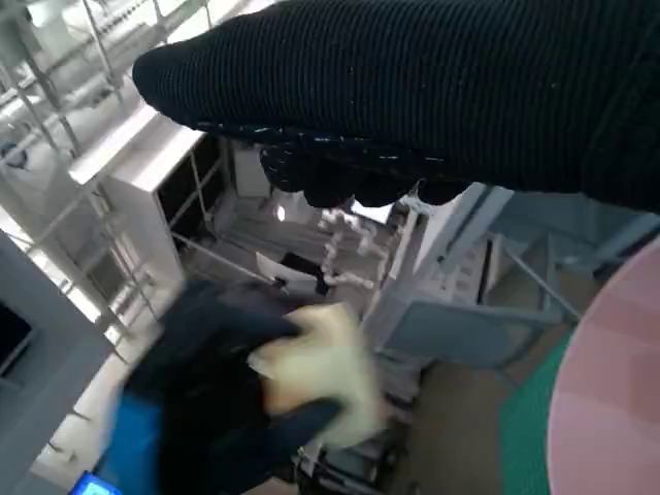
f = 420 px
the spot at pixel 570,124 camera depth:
63 millimeters
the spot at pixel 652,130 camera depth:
57 millimeters
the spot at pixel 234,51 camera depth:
75 millimeters
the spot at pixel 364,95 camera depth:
71 millimeters
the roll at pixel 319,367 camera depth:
186 millimeters
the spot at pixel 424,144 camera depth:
72 millimeters
